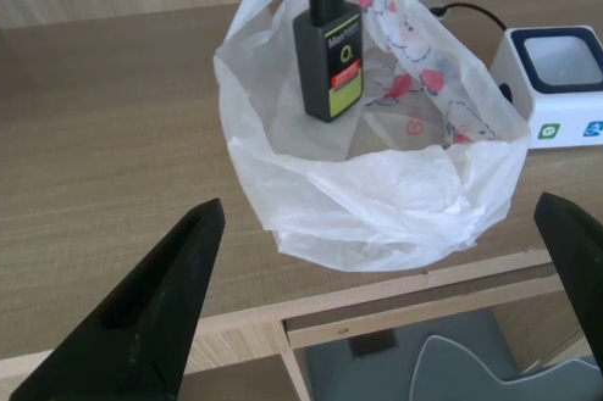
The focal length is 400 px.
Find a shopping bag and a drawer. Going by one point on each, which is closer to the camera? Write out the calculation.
Shopping bag: at (370, 183), depth: about 22.8 cm
Drawer: at (438, 306), depth: about 41.4 cm
Comparison: 22.8 < 41.4
Answer: shopping bag
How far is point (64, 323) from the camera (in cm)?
28.3
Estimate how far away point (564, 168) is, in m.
0.379
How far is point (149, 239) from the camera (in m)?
0.324
